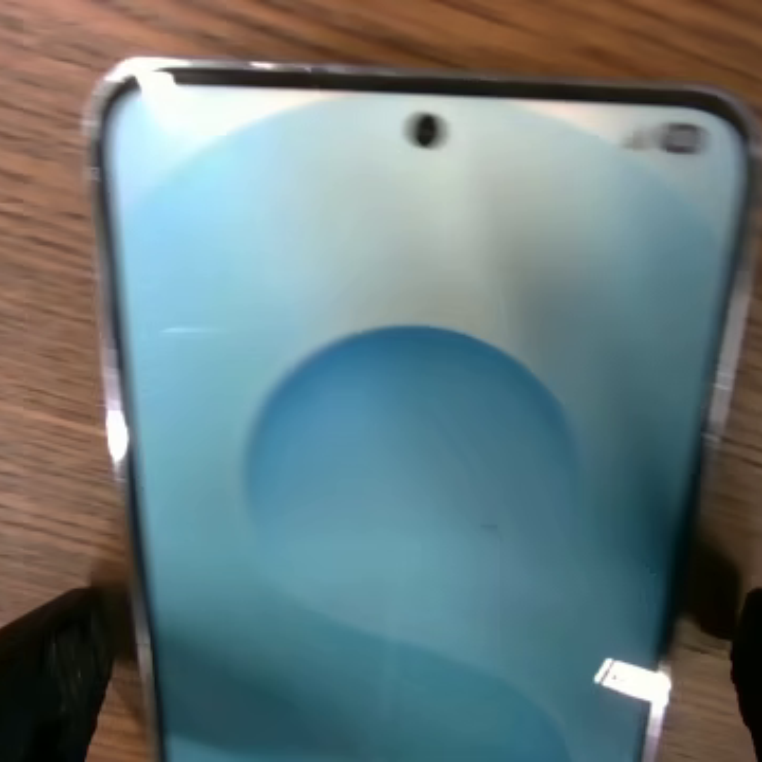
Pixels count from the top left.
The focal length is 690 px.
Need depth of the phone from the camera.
~7.5 centimetres
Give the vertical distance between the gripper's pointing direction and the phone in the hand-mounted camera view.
5.2 centimetres up
